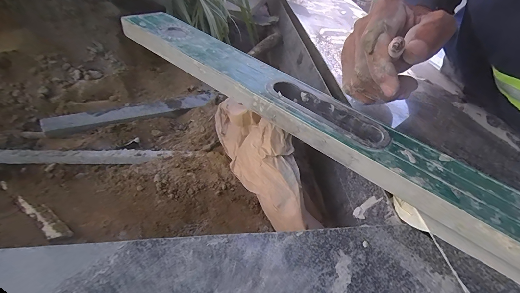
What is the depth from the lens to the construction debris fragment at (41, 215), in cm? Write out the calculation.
Opposite edges: (19, 196), (62, 238)
Actual size across the line of sight ≈ 6.9 cm
Size in the image = √((62 − 19)² + (238 − 196)²) = 60 px
Focal length ≈ 260 px
Depth = focal length × actual size ÷ size in the image = 260 × 6.9 ÷ 60 = 29.9 cm
